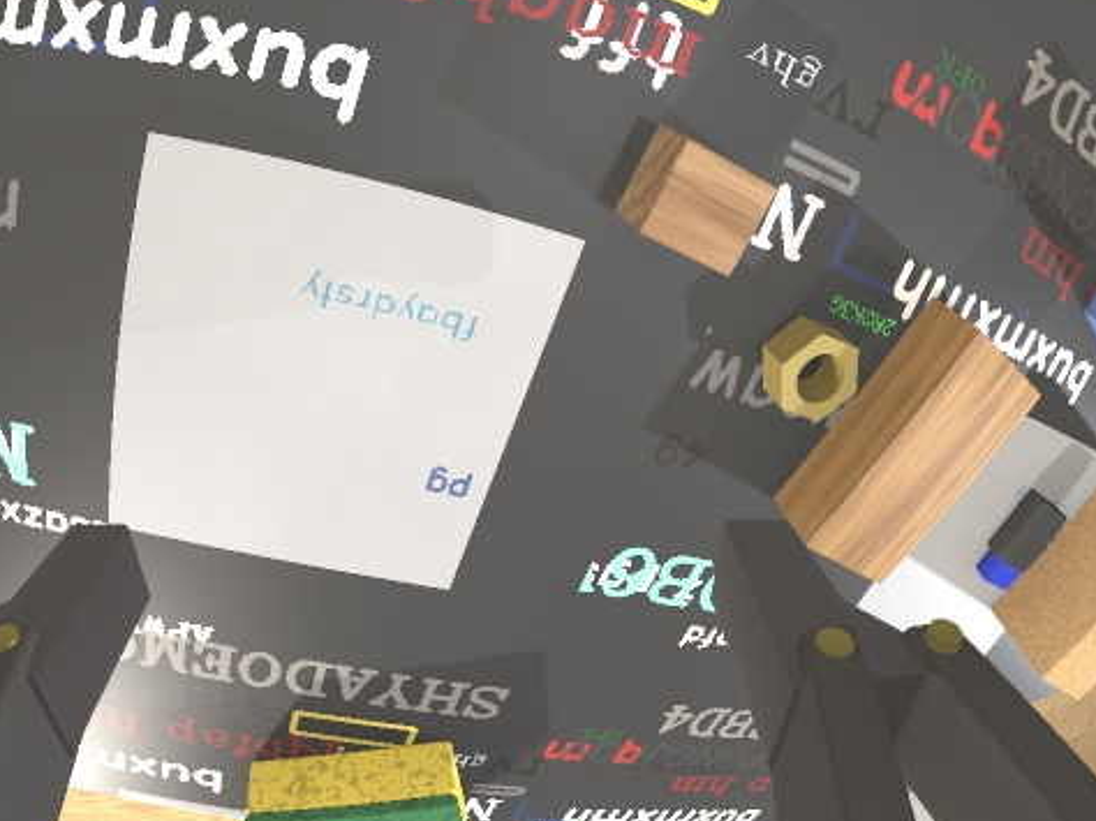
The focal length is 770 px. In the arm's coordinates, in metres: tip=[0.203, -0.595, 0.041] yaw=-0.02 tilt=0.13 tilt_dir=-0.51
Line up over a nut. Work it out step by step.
Nut: pixel (822, 382)
Spot straight below the gripper: (403, 296)
Offset right in the image ~ 0.125 m
Offset up in the image ~ -0.030 m
Image right, in the arm's axes = (cos(yaw), sin(yaw)) = (cos(-0.02), sin(-0.02)) = (1.000, -0.020)
Image up, in the arm's axes = (-sin(yaw), cos(yaw)) = (0.020, 1.000)
Move = offset right * image right + offset up * image up = 0.125 * (1.000, -0.020) + (-0.030) * (0.020, 1.000) = (0.124, -0.033) m
Goal = tip + move = (0.203, -0.595) + (0.124, -0.033) = (0.327, -0.628) m
Distance to move = sqrt(0.124**2 + (-0.033)**2) = 0.128 m
Lined up already (within 0.02 m)? 0.128 >= 0.02, so no
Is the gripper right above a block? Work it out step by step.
Block: pixel (694, 200)
Spot straight below the gripper: (403, 296)
Offset right in the image ~ 0.069 m
Offset up in the image ~ 0.029 m
Image right, in the arm's axes = (cos(yaw), sin(yaw)) = (cos(-0.02), sin(-0.02)) = (1.000, -0.020)
Image up, in the arm's axes = (-sin(yaw), cos(yaw)) = (0.020, 1.000)
Move = offset right * image right + offset up * image up = 0.069 * (1.000, -0.020) + 0.029 * (0.020, 1.000) = (0.070, 0.028) m
Goal = tip + move = (0.203, -0.595) + (0.070, 0.028) = (0.273, -0.567) m
Distance to move = sqrt(0.070**2 + 0.028**2) = 0.075 m
Lined up (within 0.02 m)? 0.075 >= 0.02, so no
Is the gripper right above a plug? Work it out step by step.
Plug: pixel (1020, 540)
Spot straight below the gripper: (403, 296)
Offset right in the image ~ 0.241 m
Offset up in the image ~ -0.102 m
Image right, in the arm's axes = (cos(yaw), sin(yaw)) = (cos(-0.02), sin(-0.02)) = (1.000, -0.020)
Image up, in the arm's axes = (-sin(yaw), cos(yaw)) = (0.020, 1.000)
Move = offset right * image right + offset up * image up = 0.241 * (1.000, -0.020) + (-0.102) * (0.020, 1.000) = (0.239, -0.107) m
Goal = tip + move = (0.203, -0.595) + (0.239, -0.107) = (0.442, -0.702) m
Distance to move = sqrt(0.239**2 + (-0.107)**2) = 0.262 m
Lined up (within 0.02 m)? 0.262 >= 0.02, so no
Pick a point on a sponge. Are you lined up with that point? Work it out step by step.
Sponge: pixel (359, 812)
Spot straight below the gripper: (403, 296)
Offset right in the image ~ -0.033 m
Offset up in the image ~ -0.190 m
Image right, in the arm's axes = (cos(yaw), sin(yaw)) = (cos(-0.02), sin(-0.02)) = (1.000, -0.020)
Image up, in the arm's axes = (-sin(yaw), cos(yaw)) = (0.020, 1.000)
Move = offset right * image right + offset up * image up = -0.033 * (1.000, -0.020) + (-0.190) * (0.020, 1.000) = (-0.037, -0.189) m
Goal = tip + move = (0.203, -0.595) + (-0.037, -0.189) = (0.166, -0.784) m
Distance to move = sqrt((-0.037)**2 + (-0.189)**2) = 0.193 m
Lined up (within 0.02 m)? 0.193 >= 0.02, so no
